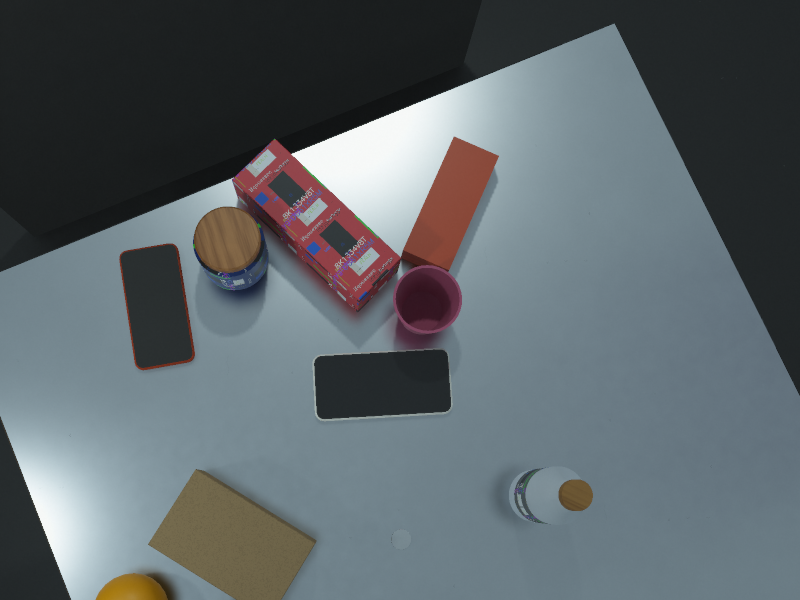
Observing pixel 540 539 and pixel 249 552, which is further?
pixel 540 539

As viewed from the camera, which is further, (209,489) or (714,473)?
(714,473)

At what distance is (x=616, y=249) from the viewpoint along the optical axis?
52.65 inches

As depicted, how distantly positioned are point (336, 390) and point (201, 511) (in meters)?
0.209

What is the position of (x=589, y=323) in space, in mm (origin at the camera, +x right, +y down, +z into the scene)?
(226, 28, 1319)

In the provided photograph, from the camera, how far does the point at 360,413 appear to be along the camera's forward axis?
1.277m

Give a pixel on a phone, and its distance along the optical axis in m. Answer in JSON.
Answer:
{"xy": [156, 306], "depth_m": 1.285}

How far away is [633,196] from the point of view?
1.350 meters

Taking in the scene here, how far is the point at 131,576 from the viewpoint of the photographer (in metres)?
1.189

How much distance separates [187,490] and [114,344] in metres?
0.210

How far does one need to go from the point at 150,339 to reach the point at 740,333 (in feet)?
2.292

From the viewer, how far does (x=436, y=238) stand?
128.4 centimetres

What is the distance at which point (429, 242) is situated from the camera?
1.283 metres

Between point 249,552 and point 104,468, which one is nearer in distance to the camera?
point 249,552

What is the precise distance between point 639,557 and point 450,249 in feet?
1.366

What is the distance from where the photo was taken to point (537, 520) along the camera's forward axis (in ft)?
3.867

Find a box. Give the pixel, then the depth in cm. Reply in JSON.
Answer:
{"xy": [231, 540], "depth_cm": 117.5}

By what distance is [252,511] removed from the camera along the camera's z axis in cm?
118.2

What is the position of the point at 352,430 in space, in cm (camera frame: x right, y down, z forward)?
(-5.5, 15.1, 128.1)
